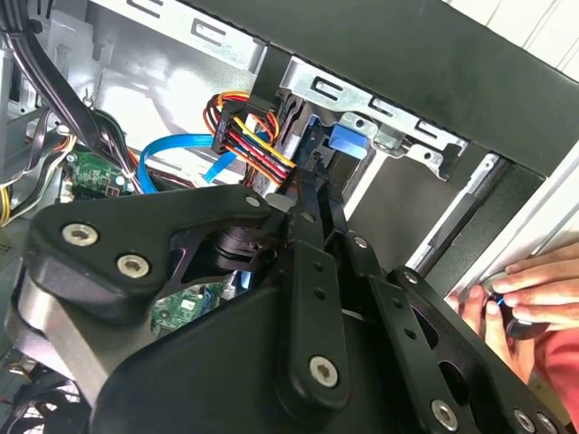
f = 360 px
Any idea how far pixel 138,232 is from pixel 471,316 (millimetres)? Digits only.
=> 428
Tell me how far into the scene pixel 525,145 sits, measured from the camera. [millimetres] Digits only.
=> 146
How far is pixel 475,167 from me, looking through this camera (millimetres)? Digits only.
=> 155
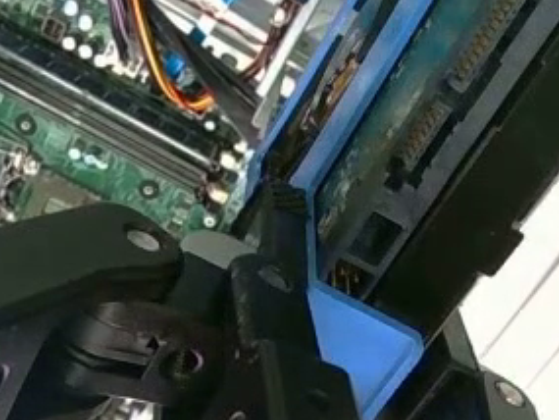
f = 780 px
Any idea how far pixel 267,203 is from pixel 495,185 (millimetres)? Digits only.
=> 46
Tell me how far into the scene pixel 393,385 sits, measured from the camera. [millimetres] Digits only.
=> 120
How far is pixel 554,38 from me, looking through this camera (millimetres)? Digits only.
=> 109
